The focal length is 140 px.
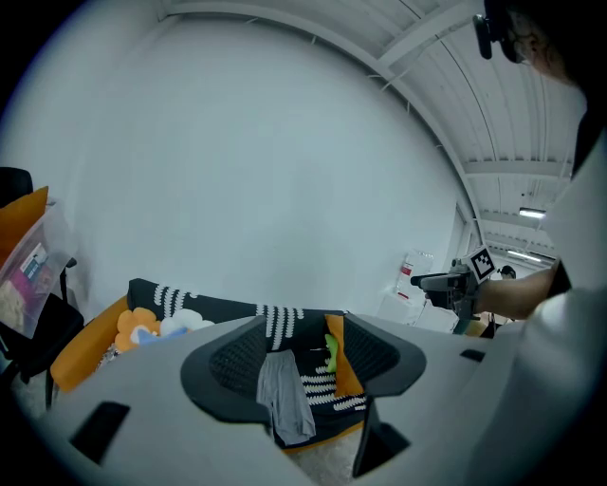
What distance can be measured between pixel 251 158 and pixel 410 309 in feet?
5.361

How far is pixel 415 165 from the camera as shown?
46.36 inches

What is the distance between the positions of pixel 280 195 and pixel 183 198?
539mm

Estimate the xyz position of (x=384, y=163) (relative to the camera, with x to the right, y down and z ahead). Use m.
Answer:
(0.683, -0.674, 1.019)

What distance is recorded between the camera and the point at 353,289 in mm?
1084

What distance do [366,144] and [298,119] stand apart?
558 mm

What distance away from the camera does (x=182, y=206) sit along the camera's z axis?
24.43 inches

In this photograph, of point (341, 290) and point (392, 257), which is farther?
point (392, 257)

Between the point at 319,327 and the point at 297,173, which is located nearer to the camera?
the point at 297,173

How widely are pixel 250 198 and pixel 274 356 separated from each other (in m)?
0.956

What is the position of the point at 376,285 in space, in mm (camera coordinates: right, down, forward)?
(650, 371, 1175)

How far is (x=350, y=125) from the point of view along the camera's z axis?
86.4cm

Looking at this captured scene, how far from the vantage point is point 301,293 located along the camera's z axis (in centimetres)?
93.4

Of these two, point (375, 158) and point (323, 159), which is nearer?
point (323, 159)

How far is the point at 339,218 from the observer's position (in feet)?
3.103

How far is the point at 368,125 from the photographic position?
0.914 meters

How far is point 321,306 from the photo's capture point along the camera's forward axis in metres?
1.008
